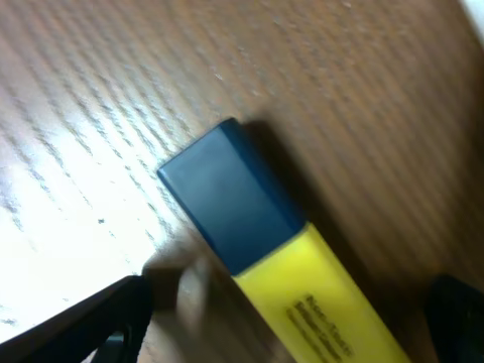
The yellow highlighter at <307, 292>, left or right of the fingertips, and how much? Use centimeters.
right 0.6 cm
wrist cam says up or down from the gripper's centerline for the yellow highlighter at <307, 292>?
up
